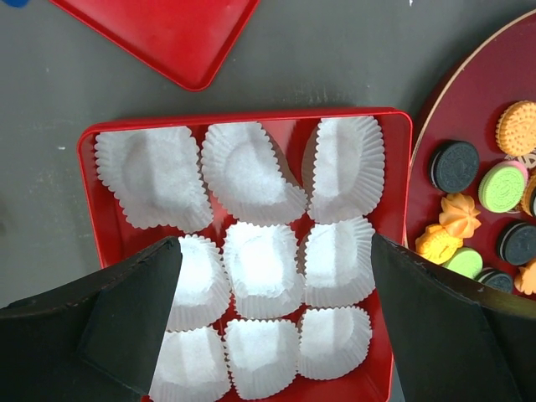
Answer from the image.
**Question:** Please report the distance between the lens and the round orange cookie at (516,126). (Unit: centimeters) Answer in JSON.
**Answer:** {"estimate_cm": 28.6}

**Question:** From the wrist camera, does the round orange cookie at (516,126) show up left or right of the gripper? Answer in JSON.
**Answer:** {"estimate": "right"}

**Question:** Left or right of the claw is the black cookie at (455,161)? Answer in JSON.
**Answer:** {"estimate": "right"}

**Question:** What's the remaining forward stroke to the black cookie at (455,161) (centimeters)? Answer in JSON.
**Answer:** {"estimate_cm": 12.7}

